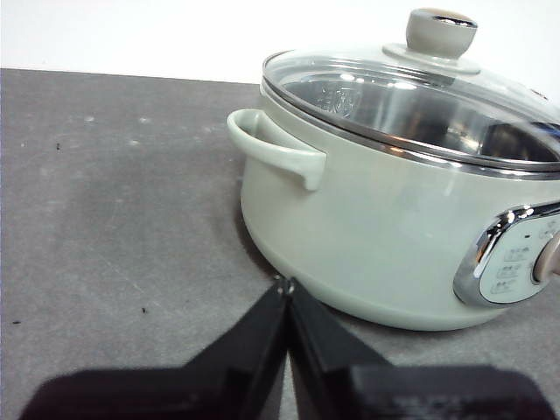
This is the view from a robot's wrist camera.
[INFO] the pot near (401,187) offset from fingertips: Right: 2 inches / up: 0 inches / forward: 3 inches
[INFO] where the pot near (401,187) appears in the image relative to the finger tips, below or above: Above
